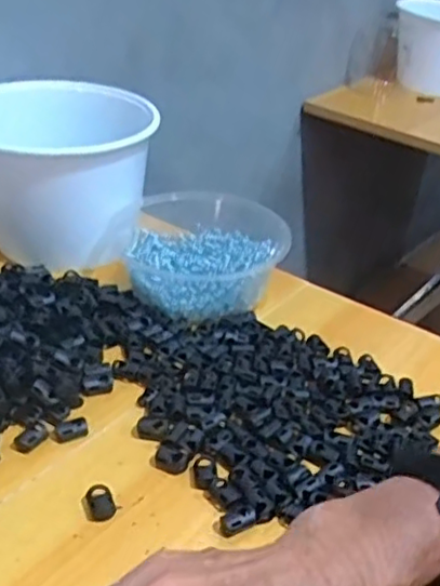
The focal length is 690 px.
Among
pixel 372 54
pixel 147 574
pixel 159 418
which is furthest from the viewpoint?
pixel 372 54

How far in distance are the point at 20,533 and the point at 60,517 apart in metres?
0.022

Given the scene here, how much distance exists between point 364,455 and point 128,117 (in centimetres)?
36.7

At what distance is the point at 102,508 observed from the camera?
0.390 meters

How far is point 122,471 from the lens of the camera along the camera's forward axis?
16.39 inches

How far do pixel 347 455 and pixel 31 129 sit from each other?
0.364 metres

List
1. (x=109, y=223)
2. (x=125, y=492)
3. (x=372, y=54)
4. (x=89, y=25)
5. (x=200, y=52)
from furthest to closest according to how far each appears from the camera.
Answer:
(x=372, y=54)
(x=200, y=52)
(x=89, y=25)
(x=109, y=223)
(x=125, y=492)

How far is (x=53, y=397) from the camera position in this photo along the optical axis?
1.499ft

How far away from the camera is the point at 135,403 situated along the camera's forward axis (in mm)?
471

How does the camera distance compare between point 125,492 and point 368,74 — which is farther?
point 368,74

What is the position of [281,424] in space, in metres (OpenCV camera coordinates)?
(0.040, 0.086, 0.440)

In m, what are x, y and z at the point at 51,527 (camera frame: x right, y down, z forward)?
(-0.094, 0.131, 0.380)

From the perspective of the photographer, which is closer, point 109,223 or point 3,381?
point 3,381

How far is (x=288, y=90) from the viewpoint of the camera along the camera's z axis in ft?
3.435

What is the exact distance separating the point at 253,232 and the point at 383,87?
606 mm

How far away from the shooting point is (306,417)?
446mm

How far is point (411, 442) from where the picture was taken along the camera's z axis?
1.407 feet

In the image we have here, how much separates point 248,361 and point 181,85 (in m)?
0.509

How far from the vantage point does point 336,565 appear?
26.5cm

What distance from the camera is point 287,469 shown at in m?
0.408

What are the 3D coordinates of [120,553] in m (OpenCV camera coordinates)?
(-0.055, 0.141, 0.366)

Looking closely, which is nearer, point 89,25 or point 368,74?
point 89,25

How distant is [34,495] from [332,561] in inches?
8.04
